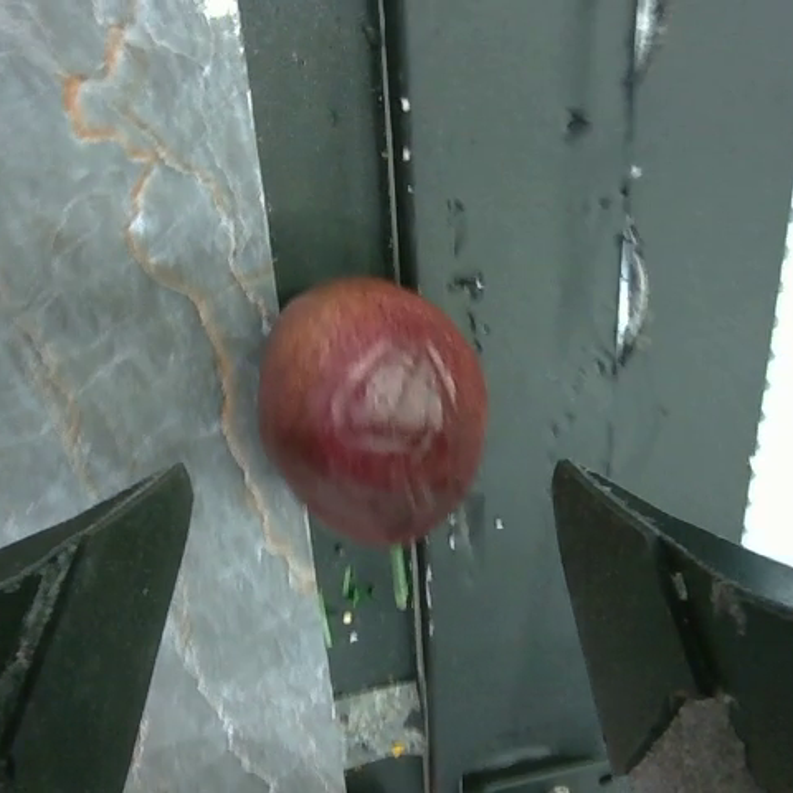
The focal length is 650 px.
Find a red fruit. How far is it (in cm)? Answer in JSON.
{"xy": [370, 387], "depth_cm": 13.5}
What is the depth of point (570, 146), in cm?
16.9
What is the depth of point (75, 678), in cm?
9.2
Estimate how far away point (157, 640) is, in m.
0.13
